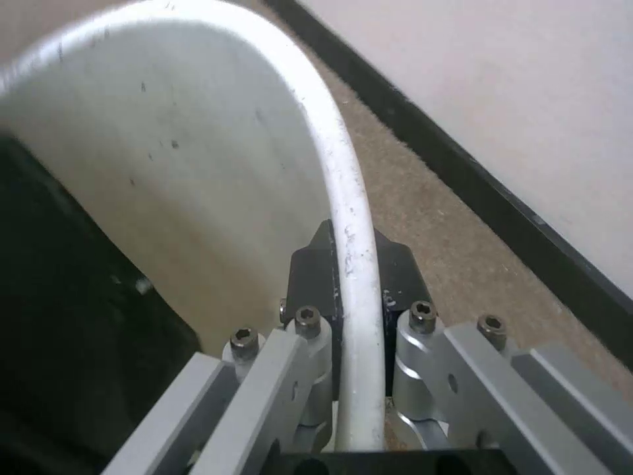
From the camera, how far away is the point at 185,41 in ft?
0.492

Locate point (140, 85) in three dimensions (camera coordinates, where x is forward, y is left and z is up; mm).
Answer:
(170, 95, 60)

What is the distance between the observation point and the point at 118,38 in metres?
0.158

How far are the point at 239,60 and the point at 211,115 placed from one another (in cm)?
3.6

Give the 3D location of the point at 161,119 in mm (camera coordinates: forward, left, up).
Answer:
(180, 89, 49)

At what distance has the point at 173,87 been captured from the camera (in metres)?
0.167

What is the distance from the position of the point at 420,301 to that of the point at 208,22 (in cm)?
12.6

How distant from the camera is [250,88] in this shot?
146mm

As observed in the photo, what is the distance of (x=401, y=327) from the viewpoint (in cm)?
8.9

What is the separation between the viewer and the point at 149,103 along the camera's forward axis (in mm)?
175

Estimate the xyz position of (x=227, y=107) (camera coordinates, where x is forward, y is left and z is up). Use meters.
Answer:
(0.161, 0.046, 0.048)

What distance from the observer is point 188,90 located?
0.543 feet

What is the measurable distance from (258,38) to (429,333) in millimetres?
109

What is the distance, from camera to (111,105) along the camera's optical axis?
17.8cm

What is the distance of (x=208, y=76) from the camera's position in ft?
0.513
